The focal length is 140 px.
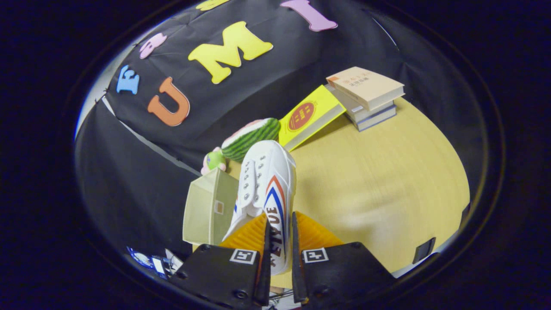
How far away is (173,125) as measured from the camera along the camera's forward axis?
69.1 centimetres

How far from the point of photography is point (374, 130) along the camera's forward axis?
1.017 ft

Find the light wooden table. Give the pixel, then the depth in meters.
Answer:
[387, 185], 0.212 meters

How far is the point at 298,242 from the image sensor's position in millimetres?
82

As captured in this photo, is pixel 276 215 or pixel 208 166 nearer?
pixel 276 215

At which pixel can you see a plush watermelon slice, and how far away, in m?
(249, 137), 0.480 m

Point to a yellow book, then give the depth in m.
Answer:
(310,114), 0.406 m

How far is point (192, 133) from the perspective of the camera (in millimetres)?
757

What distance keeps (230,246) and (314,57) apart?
73.6 cm

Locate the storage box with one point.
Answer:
(208, 206)

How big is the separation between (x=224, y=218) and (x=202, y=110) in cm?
64.4

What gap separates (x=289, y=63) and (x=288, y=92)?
0.18m

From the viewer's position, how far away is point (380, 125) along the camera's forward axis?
30.9 cm

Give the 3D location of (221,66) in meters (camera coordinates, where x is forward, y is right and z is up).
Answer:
(0.468, -0.276, 0.491)

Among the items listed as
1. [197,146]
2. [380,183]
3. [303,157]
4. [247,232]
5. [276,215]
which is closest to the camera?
[247,232]

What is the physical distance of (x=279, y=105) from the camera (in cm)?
66.1

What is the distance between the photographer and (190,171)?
104.0 centimetres

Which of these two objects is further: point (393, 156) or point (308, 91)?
point (308, 91)

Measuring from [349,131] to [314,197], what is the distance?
0.23 meters

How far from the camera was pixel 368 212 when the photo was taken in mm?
203

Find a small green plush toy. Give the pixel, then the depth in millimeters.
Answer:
(214, 160), 577 millimeters

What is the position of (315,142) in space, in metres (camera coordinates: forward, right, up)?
(0.394, 0.106, 0.047)

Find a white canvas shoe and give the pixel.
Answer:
(269, 181)
